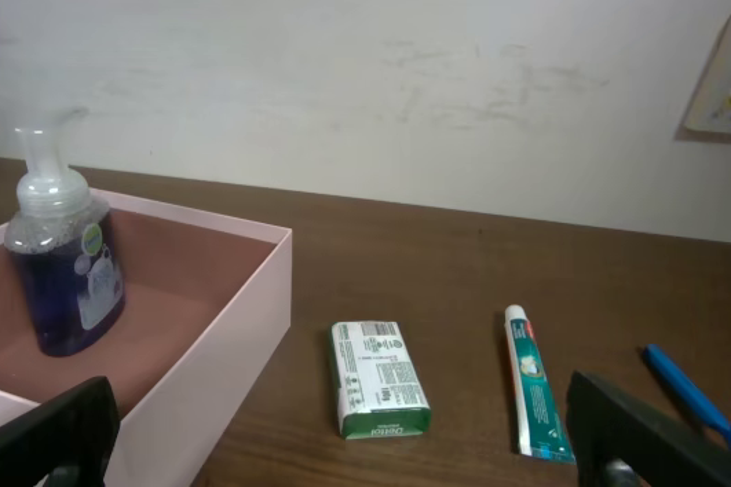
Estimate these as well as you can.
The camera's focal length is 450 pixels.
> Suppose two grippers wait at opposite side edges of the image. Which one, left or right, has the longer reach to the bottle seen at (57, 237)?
right
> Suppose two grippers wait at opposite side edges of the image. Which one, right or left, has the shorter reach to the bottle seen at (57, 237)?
left
